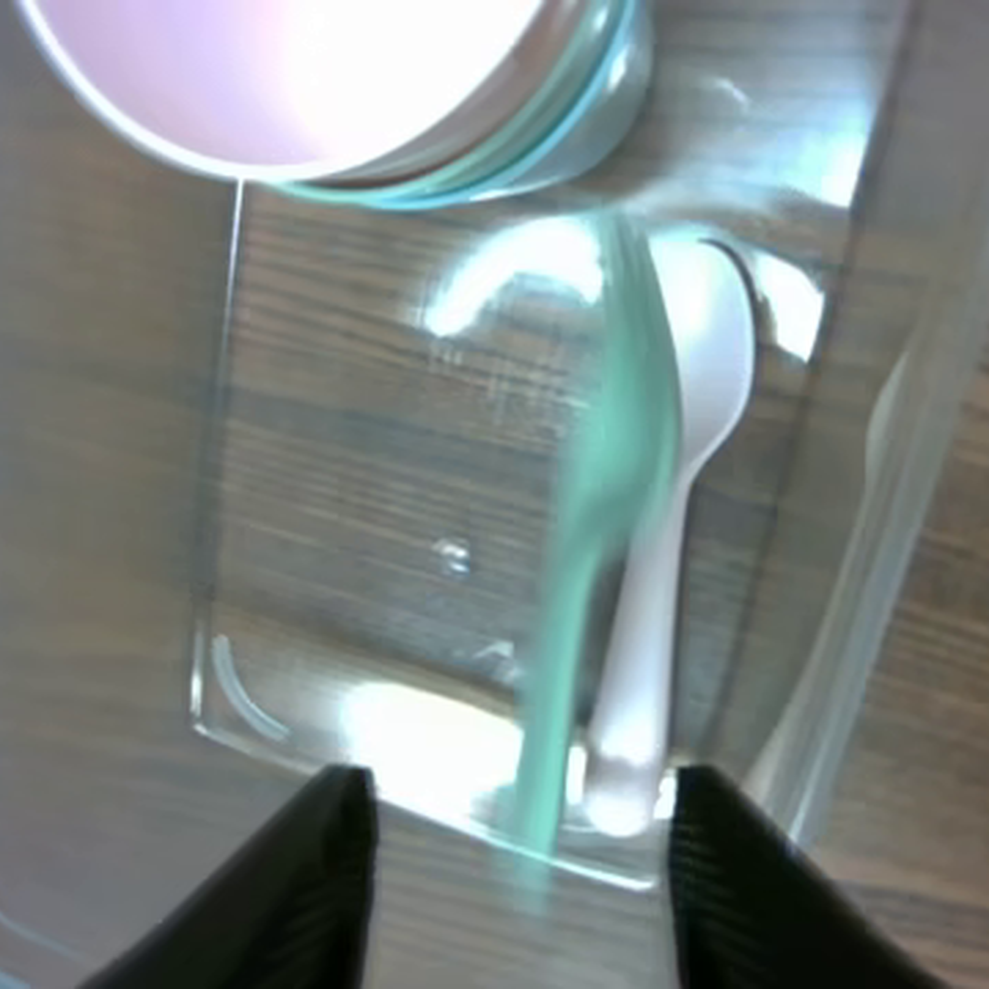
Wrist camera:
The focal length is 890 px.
the white spoon located at x=707, y=292 side-to-side offset: right 4.8 cm
the white spoon located at x=707, y=292 depth value: 21.6 cm
